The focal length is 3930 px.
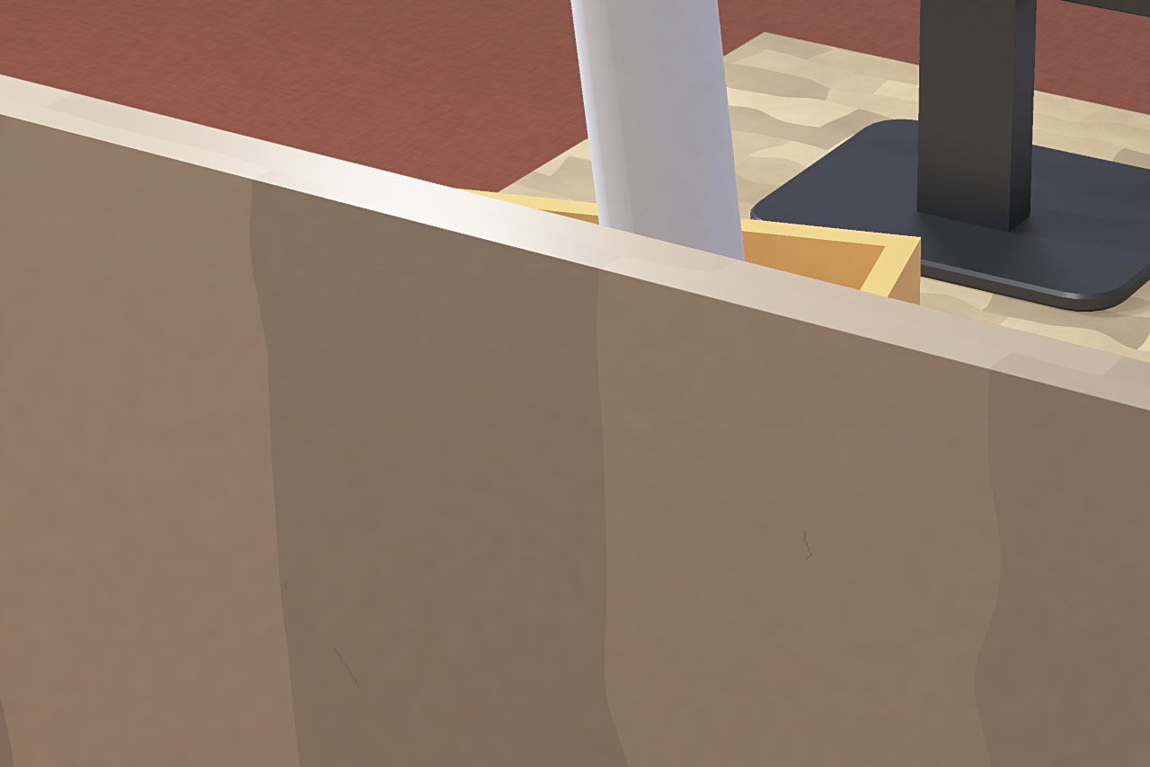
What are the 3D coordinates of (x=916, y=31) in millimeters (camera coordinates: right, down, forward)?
(398, -409, 4575)

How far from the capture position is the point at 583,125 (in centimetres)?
434.4

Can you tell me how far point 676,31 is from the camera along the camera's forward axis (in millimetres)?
1180

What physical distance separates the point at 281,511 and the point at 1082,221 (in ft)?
3.871

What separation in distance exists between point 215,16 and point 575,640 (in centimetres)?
380.2

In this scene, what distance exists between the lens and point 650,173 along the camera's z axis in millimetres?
1202

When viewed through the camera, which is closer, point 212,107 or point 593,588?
point 593,588

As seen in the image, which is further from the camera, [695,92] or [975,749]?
[695,92]

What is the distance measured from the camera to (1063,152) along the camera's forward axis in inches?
85.58

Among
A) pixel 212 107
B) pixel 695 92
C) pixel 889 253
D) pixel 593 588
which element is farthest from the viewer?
pixel 212 107

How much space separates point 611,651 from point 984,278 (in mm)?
1135

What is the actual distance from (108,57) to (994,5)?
2.651m

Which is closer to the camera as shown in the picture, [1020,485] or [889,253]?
[1020,485]

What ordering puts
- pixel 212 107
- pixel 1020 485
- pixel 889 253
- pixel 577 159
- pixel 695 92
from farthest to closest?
pixel 212 107
pixel 577 159
pixel 889 253
pixel 695 92
pixel 1020 485

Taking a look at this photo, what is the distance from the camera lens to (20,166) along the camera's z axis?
0.971 metres

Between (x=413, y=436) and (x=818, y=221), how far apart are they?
1.183m

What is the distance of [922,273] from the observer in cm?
205.2

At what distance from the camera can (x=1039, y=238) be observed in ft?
6.794

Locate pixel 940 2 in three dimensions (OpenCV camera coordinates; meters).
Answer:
(0.190, -0.199, 2.046)

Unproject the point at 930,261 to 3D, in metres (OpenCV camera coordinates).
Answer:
(0.185, -0.063, 2.048)

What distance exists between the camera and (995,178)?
2.069 metres

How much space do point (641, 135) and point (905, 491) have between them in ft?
1.182

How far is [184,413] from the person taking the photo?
97.2 centimetres
